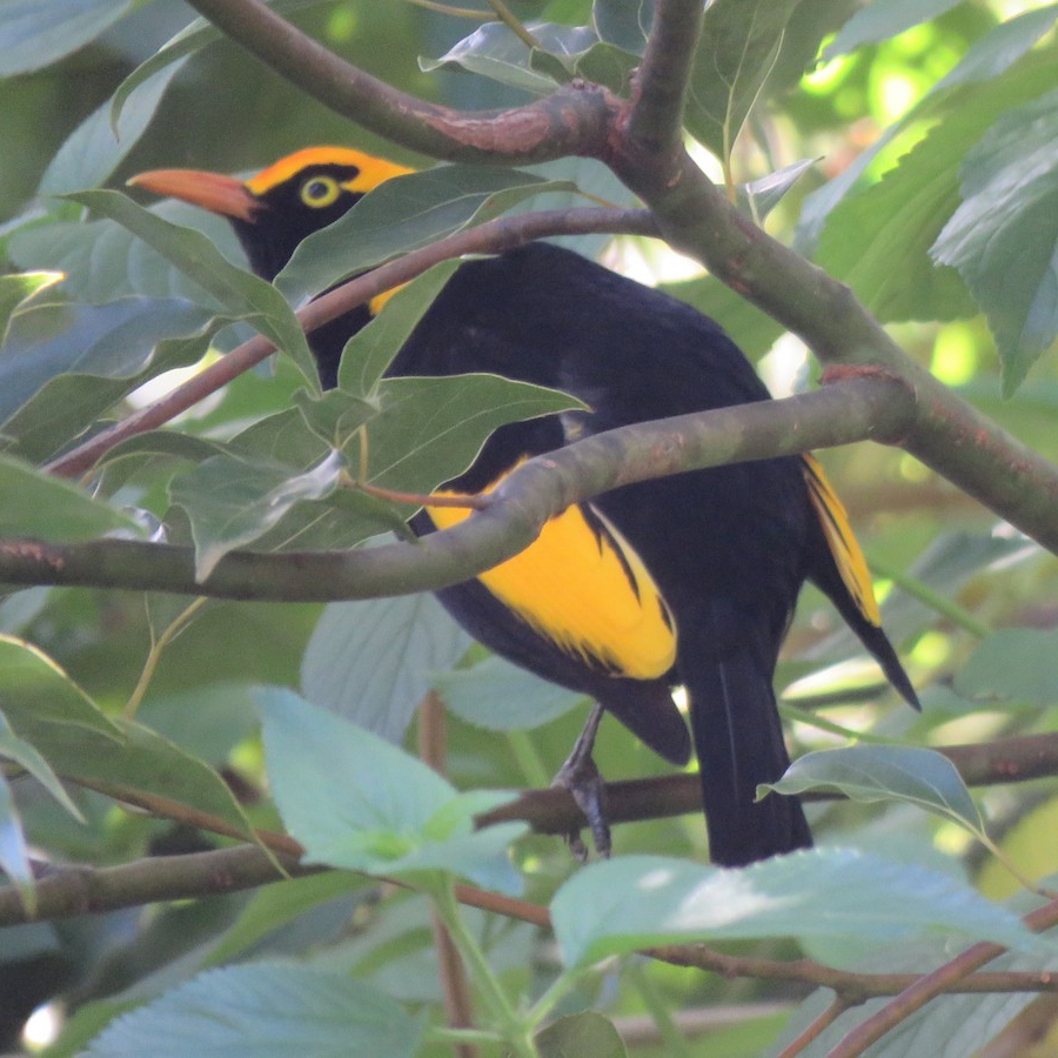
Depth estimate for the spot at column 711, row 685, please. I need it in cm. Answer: I'd estimate 54.5 centimetres.
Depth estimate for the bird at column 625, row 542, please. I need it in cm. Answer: I'd estimate 56.1 centimetres.
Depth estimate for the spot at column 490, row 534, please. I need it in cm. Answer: I'd estimate 35.2 centimetres.
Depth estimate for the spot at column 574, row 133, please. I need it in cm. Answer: I'd estimate 38.0 centimetres.
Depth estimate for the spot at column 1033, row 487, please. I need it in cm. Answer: I'd estimate 41.7 centimetres.
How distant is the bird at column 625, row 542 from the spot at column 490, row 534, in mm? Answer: The distance is about 210 millimetres.
